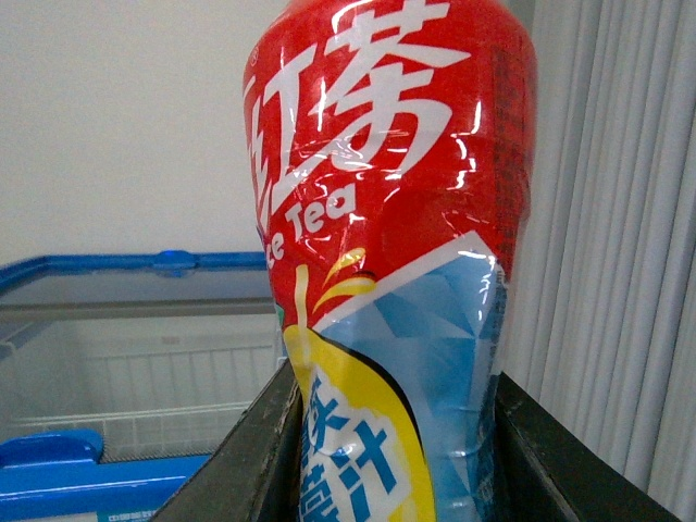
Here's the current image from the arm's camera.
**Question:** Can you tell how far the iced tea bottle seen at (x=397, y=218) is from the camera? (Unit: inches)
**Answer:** 2.6 inches

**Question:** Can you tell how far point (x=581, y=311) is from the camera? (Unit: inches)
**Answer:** 24.9 inches

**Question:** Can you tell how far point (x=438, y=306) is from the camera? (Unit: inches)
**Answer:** 2.6 inches

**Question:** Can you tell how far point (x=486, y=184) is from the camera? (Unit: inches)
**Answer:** 2.7 inches

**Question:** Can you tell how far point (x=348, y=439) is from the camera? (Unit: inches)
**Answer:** 2.6 inches

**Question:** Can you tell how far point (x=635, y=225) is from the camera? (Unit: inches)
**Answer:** 20.8 inches

